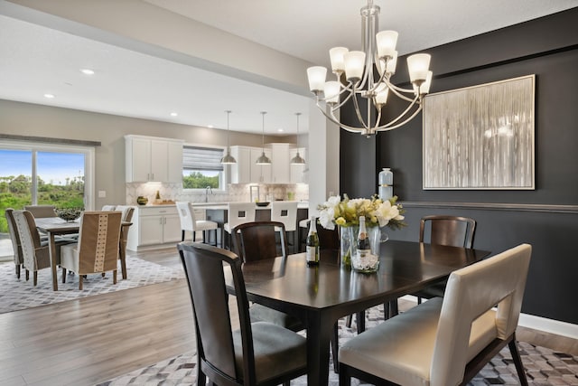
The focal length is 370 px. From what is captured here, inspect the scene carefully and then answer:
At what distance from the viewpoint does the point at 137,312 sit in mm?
3500

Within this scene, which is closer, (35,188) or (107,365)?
(107,365)

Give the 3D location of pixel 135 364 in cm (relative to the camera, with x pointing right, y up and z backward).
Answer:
(-102, -114, -244)

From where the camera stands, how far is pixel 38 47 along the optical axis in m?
3.77

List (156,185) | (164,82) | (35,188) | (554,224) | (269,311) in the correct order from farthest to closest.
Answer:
1. (156,185)
2. (35,188)
3. (164,82)
4. (554,224)
5. (269,311)

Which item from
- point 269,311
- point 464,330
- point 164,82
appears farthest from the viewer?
point 164,82

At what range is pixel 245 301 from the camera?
4.44ft

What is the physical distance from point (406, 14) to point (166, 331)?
3237 mm

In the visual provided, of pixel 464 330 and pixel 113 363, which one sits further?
pixel 113 363

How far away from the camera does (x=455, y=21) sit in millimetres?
3102

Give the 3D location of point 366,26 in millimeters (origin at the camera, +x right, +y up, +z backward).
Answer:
(541, 1164, -2584)

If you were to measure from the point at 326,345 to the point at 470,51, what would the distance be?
3.25 meters

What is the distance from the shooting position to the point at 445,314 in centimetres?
129

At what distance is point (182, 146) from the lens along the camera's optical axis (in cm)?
798

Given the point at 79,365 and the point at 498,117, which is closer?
the point at 79,365

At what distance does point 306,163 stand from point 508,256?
7.87 meters

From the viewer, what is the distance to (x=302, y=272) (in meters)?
1.90

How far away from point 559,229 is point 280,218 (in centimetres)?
360

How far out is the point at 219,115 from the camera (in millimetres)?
7156

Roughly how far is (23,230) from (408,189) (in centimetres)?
450

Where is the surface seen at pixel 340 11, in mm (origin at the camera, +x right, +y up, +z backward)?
(402, 1431, -2906)

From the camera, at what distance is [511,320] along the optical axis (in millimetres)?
1840

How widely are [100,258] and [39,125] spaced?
3.39 m
